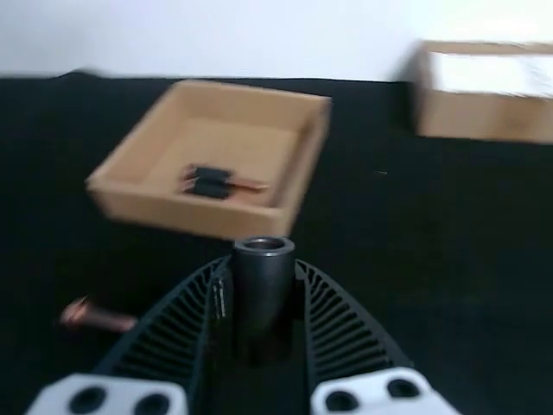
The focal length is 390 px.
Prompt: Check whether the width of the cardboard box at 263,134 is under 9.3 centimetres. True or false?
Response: false

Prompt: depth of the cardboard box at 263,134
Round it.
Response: approx. 0.41 metres

